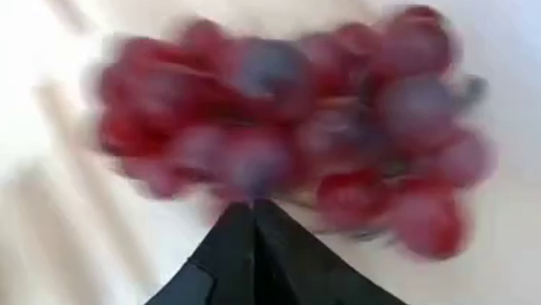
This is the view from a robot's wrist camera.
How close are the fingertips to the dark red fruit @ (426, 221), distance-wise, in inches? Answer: 1.5 in.
